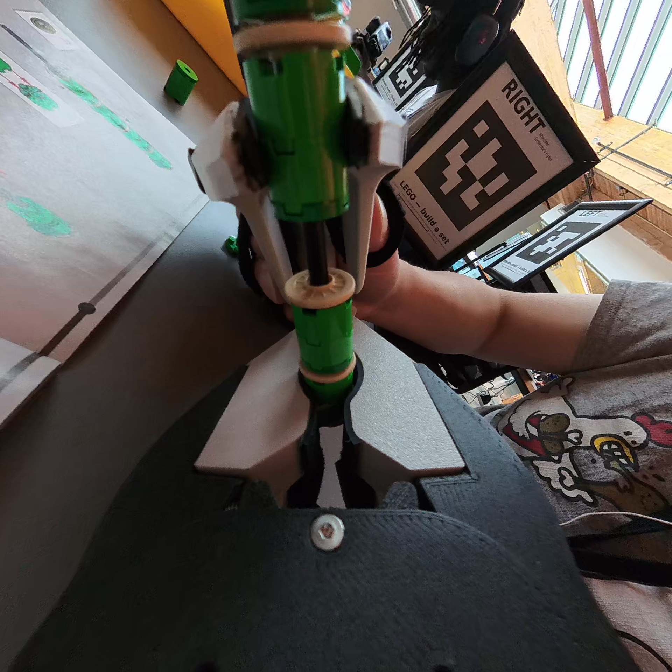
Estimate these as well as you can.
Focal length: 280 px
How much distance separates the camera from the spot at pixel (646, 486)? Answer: roughly 0.228 meters
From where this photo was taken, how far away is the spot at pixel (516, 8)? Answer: roughly 0.536 meters
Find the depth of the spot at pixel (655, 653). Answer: roughly 0.183 meters
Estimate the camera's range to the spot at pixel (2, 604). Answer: roughly 0.067 meters
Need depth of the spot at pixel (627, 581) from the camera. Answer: roughly 0.210 meters
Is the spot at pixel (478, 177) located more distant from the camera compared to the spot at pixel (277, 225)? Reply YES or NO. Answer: YES
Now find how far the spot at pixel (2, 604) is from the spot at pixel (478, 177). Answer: roughly 0.687 meters
